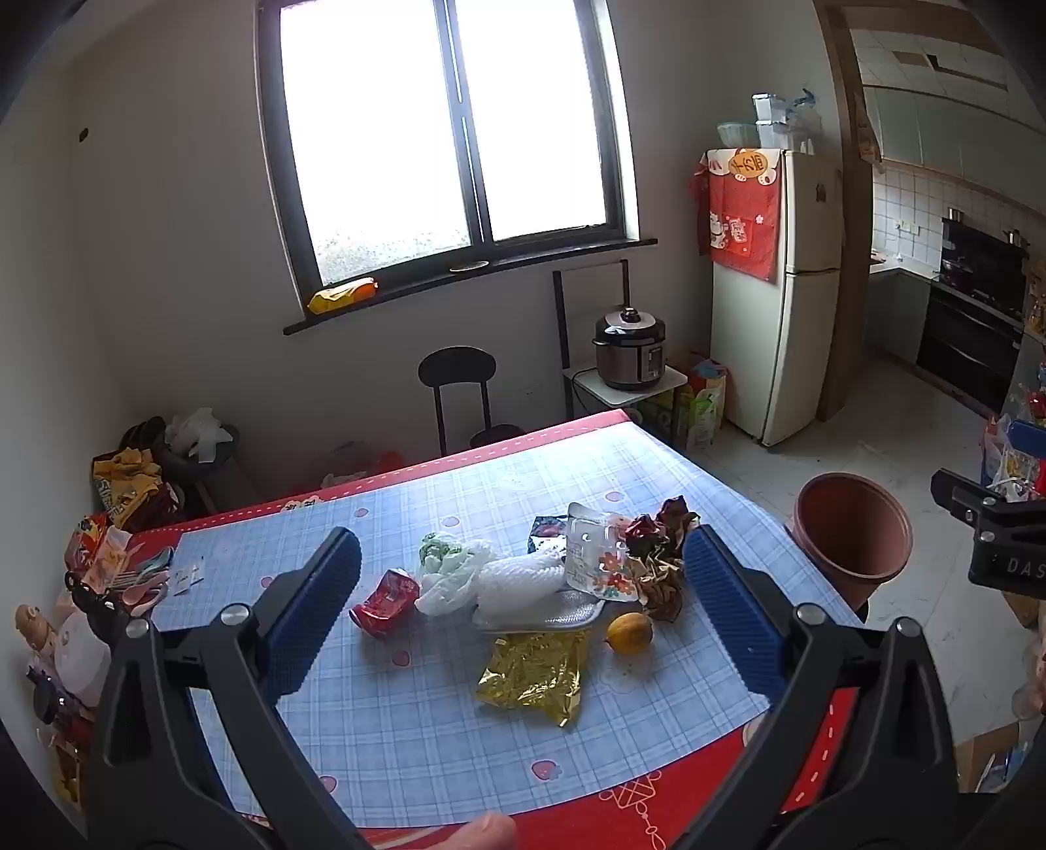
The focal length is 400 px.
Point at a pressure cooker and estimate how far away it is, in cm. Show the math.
Pixel: (627, 350)
Edges: (629, 306), (629, 390)
Apparent span = 390 - 306 = 84 px
Real span: about 31.9 cm
Distance = focal length * real span / apparent span = 400 * 31.9 / 84 = 151.9 cm
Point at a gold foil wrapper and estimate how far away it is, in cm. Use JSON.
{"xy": [533, 674], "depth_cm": 39.0}
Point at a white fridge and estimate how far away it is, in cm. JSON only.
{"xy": [777, 287], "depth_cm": 135.6}
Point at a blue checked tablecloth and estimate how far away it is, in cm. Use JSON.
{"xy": [404, 733], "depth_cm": 34.4}
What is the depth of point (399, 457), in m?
1.587
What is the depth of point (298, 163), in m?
1.068
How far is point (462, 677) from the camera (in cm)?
40.9
